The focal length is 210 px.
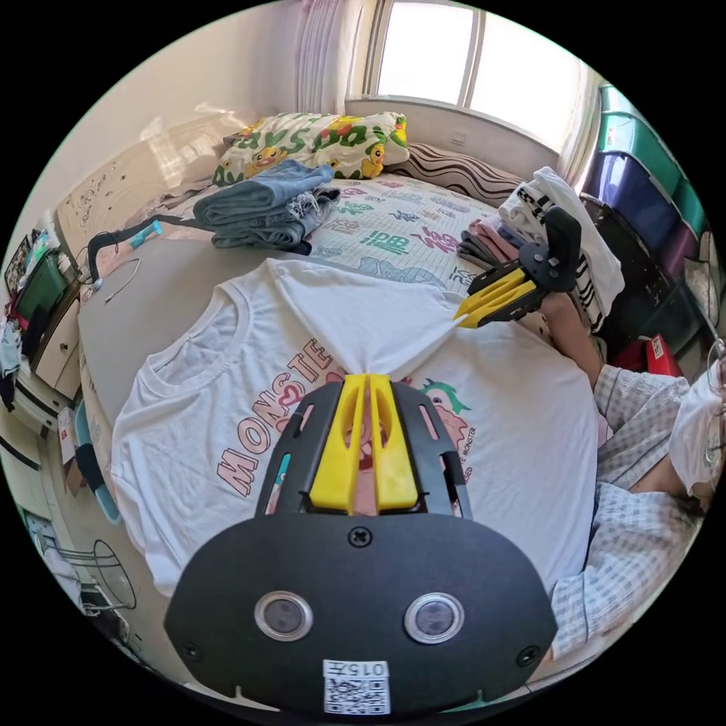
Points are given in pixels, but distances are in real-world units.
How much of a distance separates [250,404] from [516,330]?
1.640 ft

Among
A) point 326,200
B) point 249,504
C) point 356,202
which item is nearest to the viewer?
point 249,504

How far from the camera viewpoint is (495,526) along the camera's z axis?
19.9 centimetres

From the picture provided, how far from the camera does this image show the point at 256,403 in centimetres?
26.6

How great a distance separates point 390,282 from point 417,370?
198 millimetres

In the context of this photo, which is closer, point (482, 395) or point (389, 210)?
point (482, 395)

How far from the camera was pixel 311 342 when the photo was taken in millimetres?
318

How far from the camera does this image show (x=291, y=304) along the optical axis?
1.157 ft

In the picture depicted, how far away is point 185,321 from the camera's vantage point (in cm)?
33.2

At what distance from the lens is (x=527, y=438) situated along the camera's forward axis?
261 mm

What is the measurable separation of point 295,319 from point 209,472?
0.872 feet

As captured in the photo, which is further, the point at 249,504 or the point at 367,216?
the point at 367,216

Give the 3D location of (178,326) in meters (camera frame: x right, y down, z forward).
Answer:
(-0.381, -0.087, 0.324)

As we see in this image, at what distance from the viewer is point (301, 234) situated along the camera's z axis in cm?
44.7

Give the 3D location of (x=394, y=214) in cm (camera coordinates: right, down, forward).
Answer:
(9.7, -52.9, 61.0)

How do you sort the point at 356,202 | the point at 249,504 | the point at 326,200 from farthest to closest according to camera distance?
the point at 356,202
the point at 326,200
the point at 249,504

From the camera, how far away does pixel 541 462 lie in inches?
9.53

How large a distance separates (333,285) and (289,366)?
18.4 centimetres

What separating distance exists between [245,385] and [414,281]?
378 mm

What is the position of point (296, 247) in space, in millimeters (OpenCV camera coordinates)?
(-174, -301, 461)

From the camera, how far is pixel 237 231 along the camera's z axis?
17.05 inches

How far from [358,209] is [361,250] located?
0.932 ft
